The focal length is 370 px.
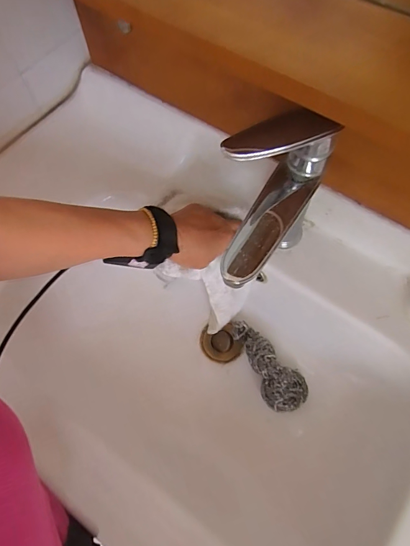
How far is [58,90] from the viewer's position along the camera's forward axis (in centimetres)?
55.9

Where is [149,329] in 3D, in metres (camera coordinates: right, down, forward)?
(-0.086, 0.088, 0.574)

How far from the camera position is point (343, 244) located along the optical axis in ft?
1.64

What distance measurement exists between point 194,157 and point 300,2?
263mm

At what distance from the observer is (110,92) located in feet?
1.82

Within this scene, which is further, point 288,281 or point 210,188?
point 210,188

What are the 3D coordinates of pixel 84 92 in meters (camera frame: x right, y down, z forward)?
(-0.186, -0.278, 0.568)

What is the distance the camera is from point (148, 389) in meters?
0.52

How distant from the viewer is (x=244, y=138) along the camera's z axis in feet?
1.09

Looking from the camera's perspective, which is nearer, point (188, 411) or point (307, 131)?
point (307, 131)

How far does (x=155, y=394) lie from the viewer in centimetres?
51.7

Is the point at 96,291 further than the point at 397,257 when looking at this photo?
Yes

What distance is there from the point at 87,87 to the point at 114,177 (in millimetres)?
144

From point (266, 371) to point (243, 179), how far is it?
28.4cm

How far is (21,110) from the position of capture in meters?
0.53

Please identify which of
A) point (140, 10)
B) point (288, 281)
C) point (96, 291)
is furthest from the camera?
point (96, 291)

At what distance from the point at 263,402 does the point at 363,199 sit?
11.80 inches

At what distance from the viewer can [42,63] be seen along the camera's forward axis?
0.52 m

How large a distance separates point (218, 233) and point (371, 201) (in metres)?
0.19

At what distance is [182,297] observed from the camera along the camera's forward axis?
595 millimetres

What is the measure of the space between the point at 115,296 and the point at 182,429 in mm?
219

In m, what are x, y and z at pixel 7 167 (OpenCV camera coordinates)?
(-0.288, -0.153, 0.538)

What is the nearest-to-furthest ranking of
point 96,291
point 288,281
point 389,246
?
point 389,246, point 288,281, point 96,291
